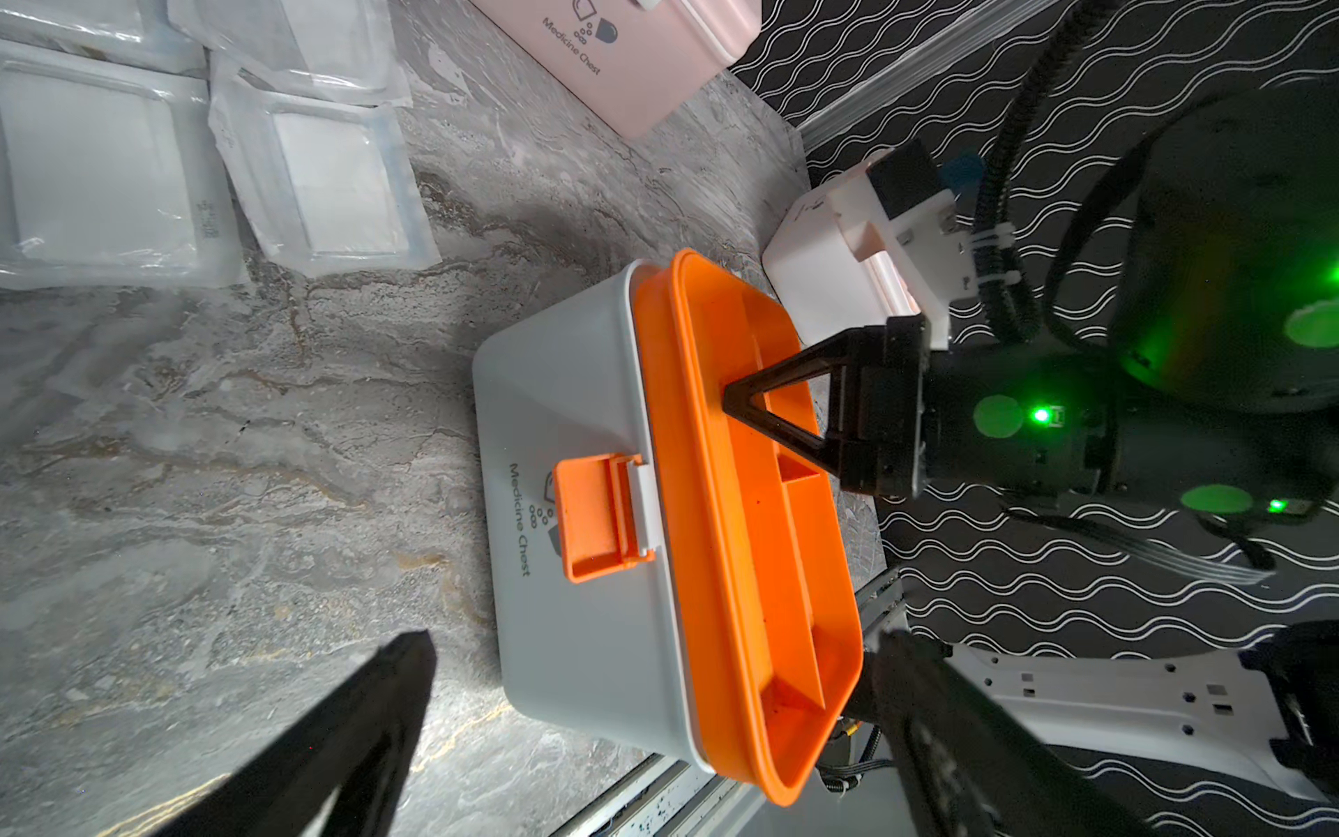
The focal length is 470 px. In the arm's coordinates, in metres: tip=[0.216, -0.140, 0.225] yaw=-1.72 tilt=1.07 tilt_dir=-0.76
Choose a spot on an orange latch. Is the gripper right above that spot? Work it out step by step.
Orange latch: at (593, 483)
Going straight down, the gripper lands at: (351, 609)
Offset right in the picture ≈ 0.045 m
Offset up in the picture ≈ 0.048 m
Picture right, in the arm's axes = (cos(yaw), sin(yaw)) = (cos(-1.72), sin(-1.72)) = (-0.149, -0.989)
Picture up, in the arm's axes = (-sin(yaw), cos(yaw)) = (0.989, -0.149)
Move = offset right * picture right + offset up * picture up = 0.045 * (-0.149, -0.989) + 0.048 * (0.989, -0.149) = (0.041, -0.052) m
Goal = tip + move = (0.216, -0.140) + (0.041, -0.052) = (0.257, -0.192) m
Length of the move = sqrt(0.041^2 + (-0.052)^2) = 0.066 m
Lined up (within 0.02 m)? 0.066 >= 0.02, so no
